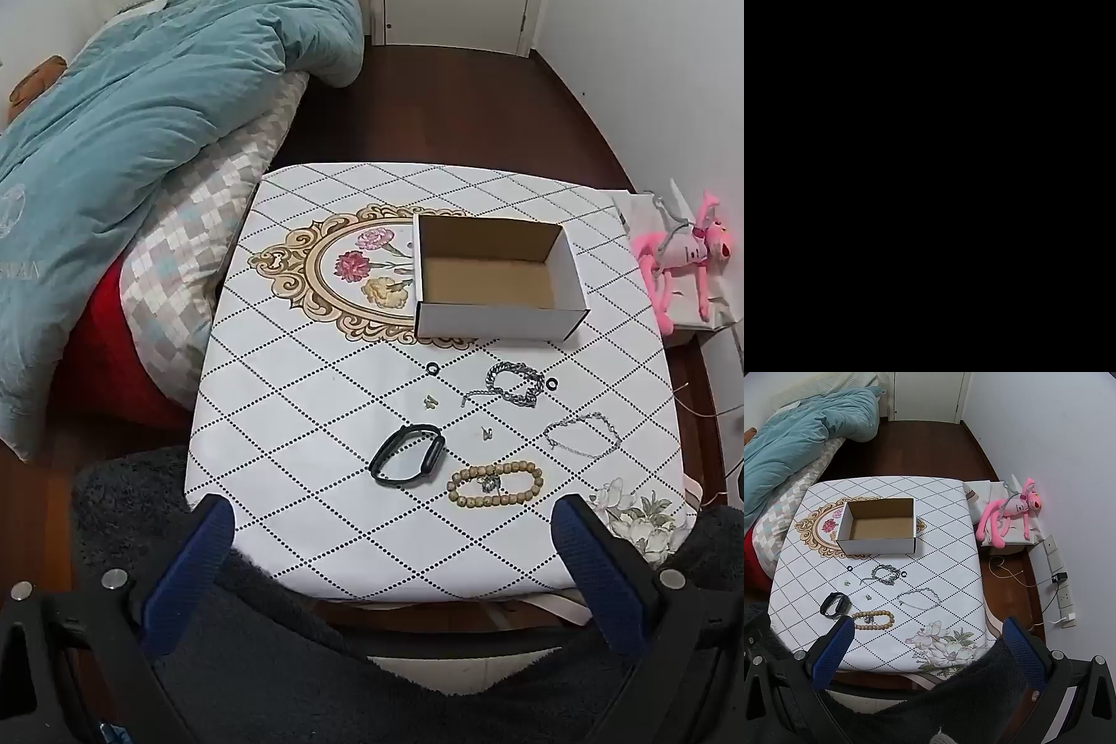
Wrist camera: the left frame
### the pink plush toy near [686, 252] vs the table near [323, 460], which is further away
the pink plush toy

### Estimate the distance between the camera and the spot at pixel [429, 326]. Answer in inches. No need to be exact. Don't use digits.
fifteen inches

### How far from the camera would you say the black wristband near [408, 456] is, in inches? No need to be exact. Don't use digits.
fifteen inches

